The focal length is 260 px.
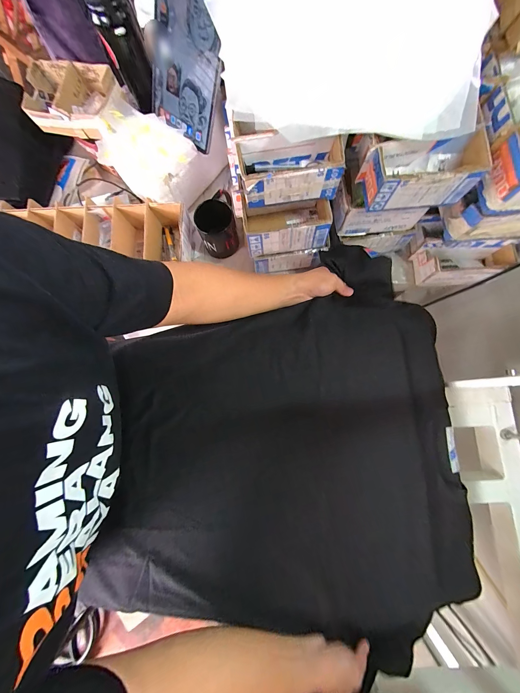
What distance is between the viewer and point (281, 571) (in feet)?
1.23

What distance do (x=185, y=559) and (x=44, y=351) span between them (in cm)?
35.6

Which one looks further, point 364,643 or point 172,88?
point 172,88

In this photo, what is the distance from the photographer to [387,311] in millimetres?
458

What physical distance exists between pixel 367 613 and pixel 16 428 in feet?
1.66

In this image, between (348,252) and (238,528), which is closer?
(238,528)

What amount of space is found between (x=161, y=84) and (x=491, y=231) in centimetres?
69.8

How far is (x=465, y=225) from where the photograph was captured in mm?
454

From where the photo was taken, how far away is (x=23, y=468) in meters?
0.20

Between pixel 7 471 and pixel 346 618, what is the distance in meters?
0.48

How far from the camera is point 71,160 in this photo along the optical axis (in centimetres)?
65.3

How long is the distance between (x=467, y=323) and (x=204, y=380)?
2.323 ft

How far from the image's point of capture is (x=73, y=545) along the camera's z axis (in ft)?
0.89

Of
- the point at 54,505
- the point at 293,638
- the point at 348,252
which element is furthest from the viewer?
the point at 348,252

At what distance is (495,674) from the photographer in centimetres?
46.4

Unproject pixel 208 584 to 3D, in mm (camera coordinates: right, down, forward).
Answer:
(-74, 342, 371)

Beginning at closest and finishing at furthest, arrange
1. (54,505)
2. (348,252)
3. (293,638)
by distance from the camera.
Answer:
1. (54,505)
2. (293,638)
3. (348,252)

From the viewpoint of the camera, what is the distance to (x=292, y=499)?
39.4 centimetres

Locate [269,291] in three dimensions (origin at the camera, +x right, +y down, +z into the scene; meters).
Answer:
(0.015, -0.091, 0.427)

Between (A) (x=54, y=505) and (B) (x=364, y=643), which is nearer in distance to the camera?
(A) (x=54, y=505)

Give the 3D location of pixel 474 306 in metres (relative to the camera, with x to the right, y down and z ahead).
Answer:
(0.560, -0.103, 0.675)

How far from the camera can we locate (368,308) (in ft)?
1.52

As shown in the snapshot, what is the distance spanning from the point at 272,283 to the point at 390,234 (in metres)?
0.29
